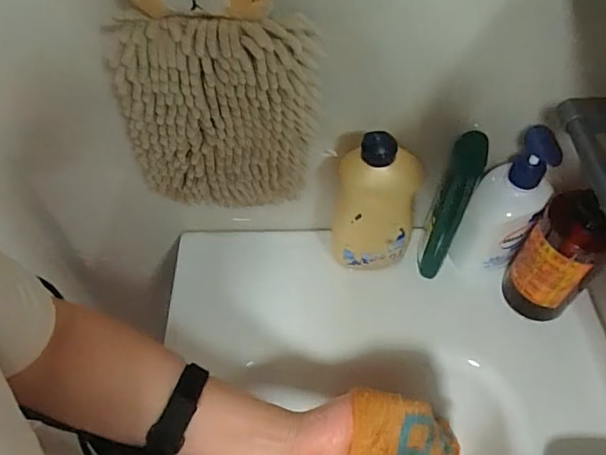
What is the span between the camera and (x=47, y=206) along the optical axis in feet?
2.037

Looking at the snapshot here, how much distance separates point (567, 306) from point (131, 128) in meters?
0.495

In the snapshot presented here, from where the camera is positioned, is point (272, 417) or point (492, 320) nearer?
point (272, 417)

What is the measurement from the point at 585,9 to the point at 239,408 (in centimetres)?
43.8

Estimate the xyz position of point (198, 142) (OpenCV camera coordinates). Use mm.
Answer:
(-90, -74, 434)

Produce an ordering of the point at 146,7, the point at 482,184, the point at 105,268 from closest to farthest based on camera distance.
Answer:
the point at 146,7 < the point at 482,184 < the point at 105,268

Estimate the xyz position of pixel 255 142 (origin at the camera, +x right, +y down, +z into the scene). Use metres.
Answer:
(-0.041, -0.073, 0.436)

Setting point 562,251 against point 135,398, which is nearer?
point 135,398

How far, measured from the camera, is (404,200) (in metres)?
0.497

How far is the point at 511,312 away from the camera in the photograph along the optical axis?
57.3 centimetres

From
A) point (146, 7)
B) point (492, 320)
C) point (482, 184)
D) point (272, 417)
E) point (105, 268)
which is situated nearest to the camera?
point (146, 7)

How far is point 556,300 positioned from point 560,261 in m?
0.065

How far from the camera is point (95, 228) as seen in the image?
0.650 metres

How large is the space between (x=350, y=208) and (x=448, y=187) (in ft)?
0.329

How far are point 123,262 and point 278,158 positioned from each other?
0.344 m

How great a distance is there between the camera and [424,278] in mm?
602

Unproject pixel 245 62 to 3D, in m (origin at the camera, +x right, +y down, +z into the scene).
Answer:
(-0.043, -0.122, 0.372)

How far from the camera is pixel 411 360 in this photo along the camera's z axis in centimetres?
53.6

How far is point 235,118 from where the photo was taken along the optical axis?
41.5 cm

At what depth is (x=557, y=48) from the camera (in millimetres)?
453

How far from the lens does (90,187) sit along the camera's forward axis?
1.978 feet

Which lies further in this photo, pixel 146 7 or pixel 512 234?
pixel 512 234

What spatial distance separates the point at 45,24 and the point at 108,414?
0.326 m
